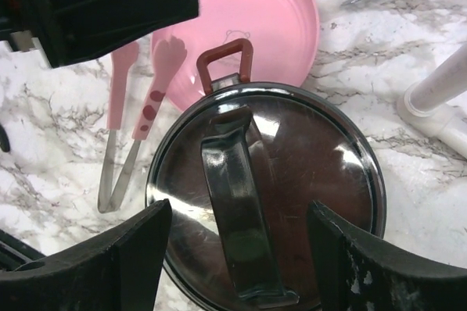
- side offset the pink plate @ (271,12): 3 cm right
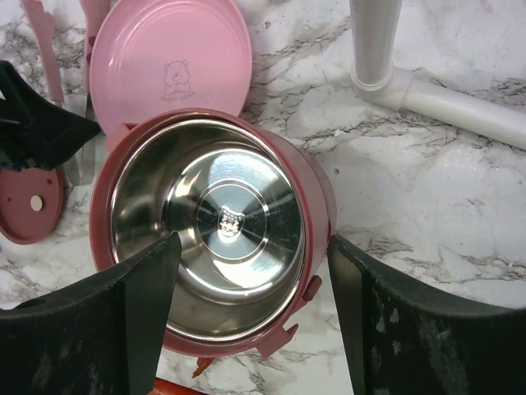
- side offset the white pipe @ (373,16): 6 cm right
